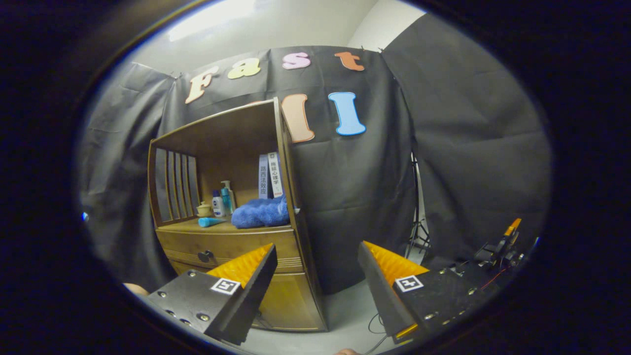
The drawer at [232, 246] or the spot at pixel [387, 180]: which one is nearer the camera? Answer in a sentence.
Of the drawer at [232, 246] and the spot at pixel [387, 180], the camera is closer to the drawer at [232, 246].
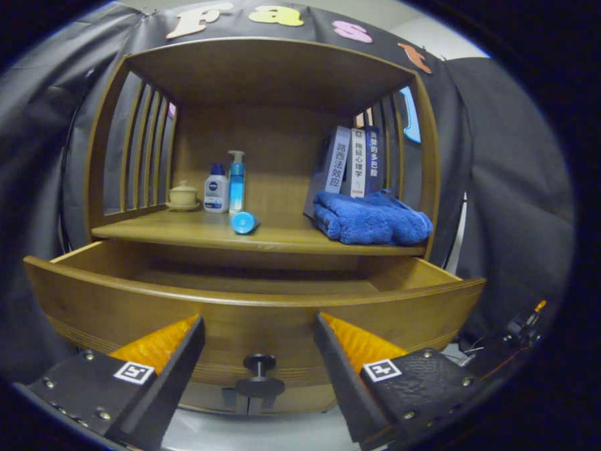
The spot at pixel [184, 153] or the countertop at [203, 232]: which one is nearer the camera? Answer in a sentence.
Of the spot at pixel [184, 153] and the countertop at [203, 232], the camera is closer to the countertop at [203, 232].
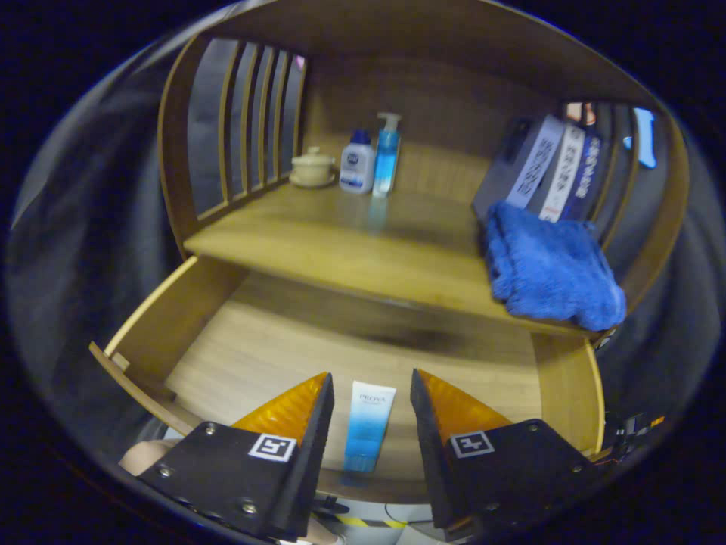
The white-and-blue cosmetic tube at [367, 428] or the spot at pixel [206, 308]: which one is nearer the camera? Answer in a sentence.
Of the white-and-blue cosmetic tube at [367, 428] and the spot at pixel [206, 308], the camera is closer to the white-and-blue cosmetic tube at [367, 428].
